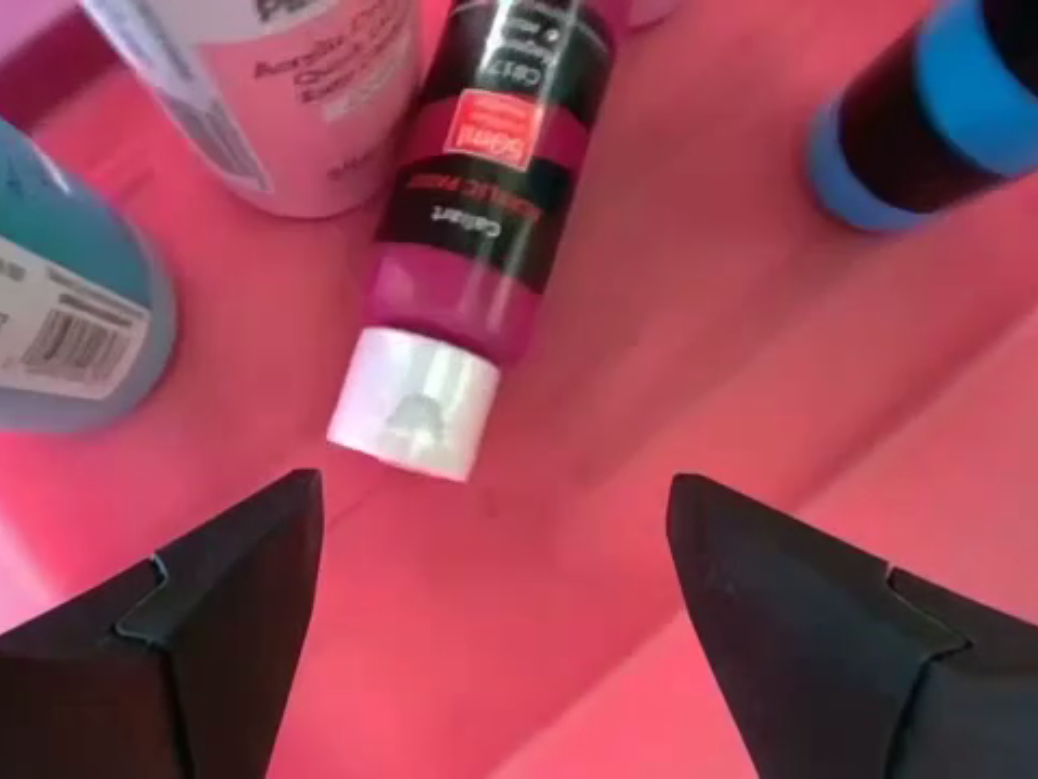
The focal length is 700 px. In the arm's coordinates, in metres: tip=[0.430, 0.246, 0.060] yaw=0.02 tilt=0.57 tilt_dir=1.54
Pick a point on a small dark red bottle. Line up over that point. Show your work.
Small dark red bottle: pixel (478, 191)
Going straight down, the gripper lands at: (479, 525)
Error right in the picture ≈ -0.003 m
Error up in the picture ≈ 0.053 m
Picture right, in the arm's axes = (cos(yaw), sin(yaw)) = (cos(0.02), sin(0.02)) = (1.000, 0.020)
Picture up, in the arm's axes = (-sin(yaw), cos(yaw)) = (-0.020, 1.000)
Move = error right · picture right + error up · picture up = -0.003 · (1.000, 0.020) + 0.053 · (-0.020, 1.000) = (-0.004, 0.053) m
Target = tip + move = (0.430, 0.246) + (-0.004, 0.053) = (0.426, 0.299) m
Length of the move = √((-0.004)² + 0.053²) = 0.053 m
Lined up already (within 0.02 m)? 0.053 ≥ 0.02, so no
